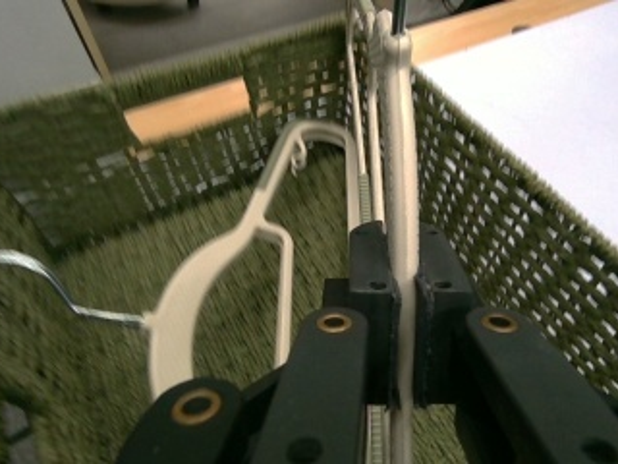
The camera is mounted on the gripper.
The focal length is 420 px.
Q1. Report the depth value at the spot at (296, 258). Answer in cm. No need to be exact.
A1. Approximately 32 cm

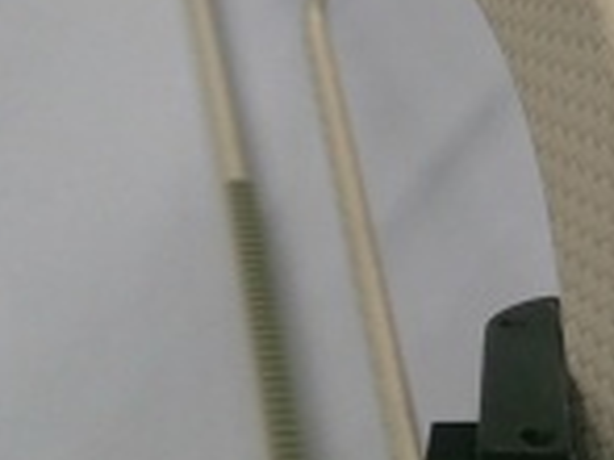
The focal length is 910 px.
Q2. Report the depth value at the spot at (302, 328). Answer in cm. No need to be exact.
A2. Approximately 20 cm

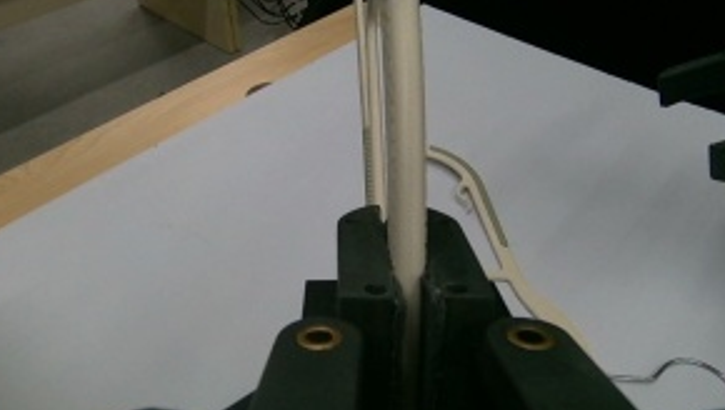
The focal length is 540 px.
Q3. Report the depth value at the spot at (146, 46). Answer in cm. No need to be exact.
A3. Approximately 181 cm

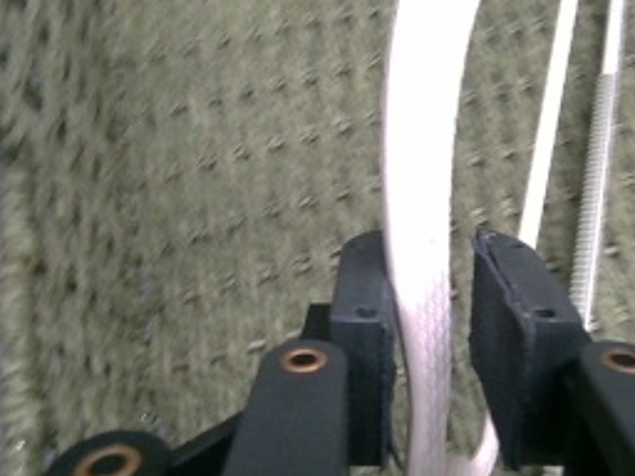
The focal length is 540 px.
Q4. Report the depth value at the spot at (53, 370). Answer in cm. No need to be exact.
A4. Approximately 13 cm

